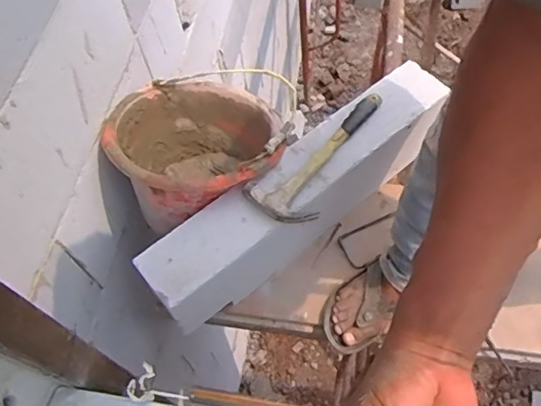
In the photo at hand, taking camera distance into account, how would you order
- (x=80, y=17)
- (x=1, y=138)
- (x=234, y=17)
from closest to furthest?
(x=1, y=138) → (x=80, y=17) → (x=234, y=17)

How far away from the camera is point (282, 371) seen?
95.70 inches

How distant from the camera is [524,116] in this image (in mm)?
307

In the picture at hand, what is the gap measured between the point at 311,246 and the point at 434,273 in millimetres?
640

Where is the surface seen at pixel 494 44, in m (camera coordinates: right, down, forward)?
(0.135, -0.095, 0.309)

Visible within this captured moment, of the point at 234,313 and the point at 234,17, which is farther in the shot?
the point at 234,17

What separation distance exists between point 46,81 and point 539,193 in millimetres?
583

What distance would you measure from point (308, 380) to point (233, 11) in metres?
1.666

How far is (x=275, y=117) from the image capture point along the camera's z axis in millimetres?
889

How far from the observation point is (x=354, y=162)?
0.818 metres

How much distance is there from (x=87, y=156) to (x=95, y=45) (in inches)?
6.48

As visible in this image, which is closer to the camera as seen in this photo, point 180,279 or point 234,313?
point 180,279

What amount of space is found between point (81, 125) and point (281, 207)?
315 millimetres

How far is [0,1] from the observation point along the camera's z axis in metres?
0.545

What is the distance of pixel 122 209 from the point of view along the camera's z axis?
919 mm

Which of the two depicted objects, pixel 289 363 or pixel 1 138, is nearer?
pixel 1 138

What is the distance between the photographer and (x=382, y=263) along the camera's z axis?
2.870 ft

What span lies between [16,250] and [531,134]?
1.918ft

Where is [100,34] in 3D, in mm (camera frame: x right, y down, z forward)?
(-255, -252, 770)

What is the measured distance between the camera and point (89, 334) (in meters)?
0.835

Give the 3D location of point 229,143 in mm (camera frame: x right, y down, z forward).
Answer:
(-77, -113, 973)

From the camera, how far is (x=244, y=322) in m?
0.923

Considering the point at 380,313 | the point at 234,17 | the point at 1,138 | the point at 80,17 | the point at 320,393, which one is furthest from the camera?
the point at 320,393
